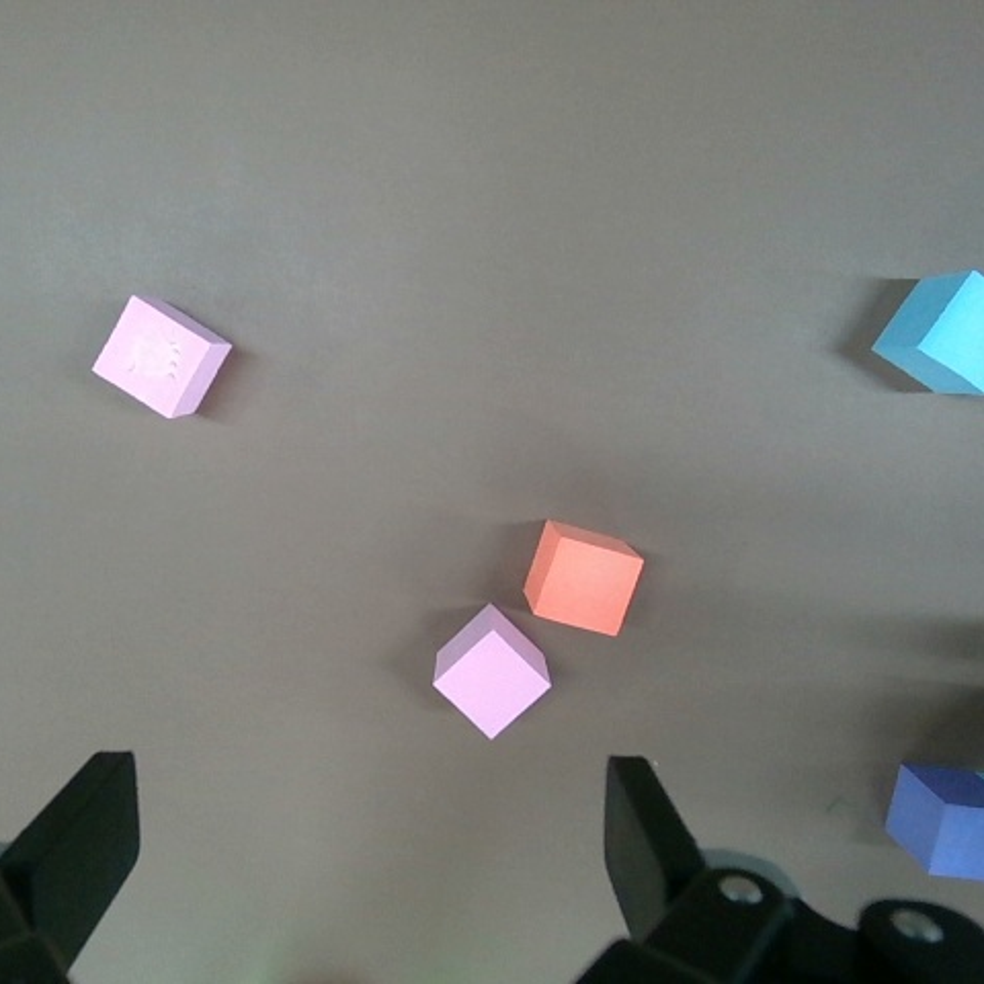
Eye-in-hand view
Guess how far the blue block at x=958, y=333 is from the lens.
52.2 centimetres
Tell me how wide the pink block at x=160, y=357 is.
7.1 centimetres
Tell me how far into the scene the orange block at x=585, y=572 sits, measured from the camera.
55.6 centimetres
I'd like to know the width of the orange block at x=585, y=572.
7.0 centimetres
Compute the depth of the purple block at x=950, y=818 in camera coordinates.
58.2 centimetres
